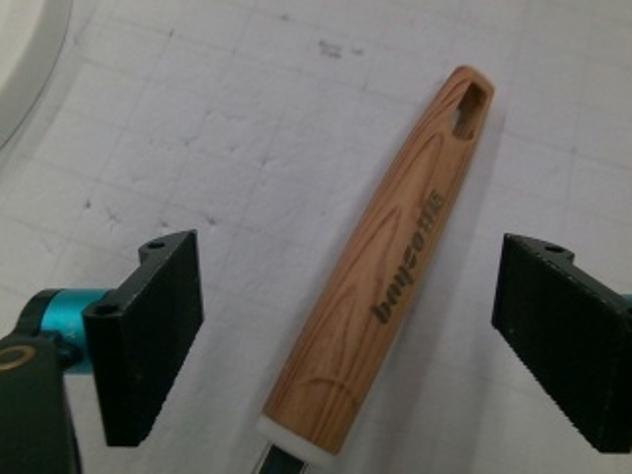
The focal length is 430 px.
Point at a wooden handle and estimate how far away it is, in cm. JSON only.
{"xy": [342, 346], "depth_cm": 10.1}
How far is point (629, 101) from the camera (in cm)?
14.8
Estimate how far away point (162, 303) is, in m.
0.081
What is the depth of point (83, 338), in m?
0.069
